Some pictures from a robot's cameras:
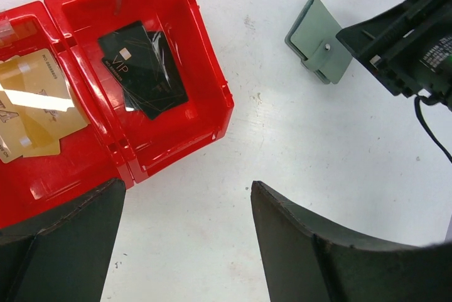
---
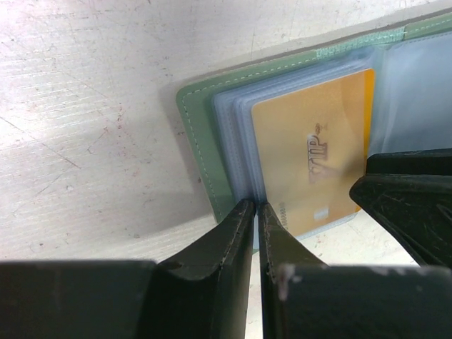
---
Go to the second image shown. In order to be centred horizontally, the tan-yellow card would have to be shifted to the left.
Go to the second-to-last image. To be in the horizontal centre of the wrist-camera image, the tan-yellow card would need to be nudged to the right.
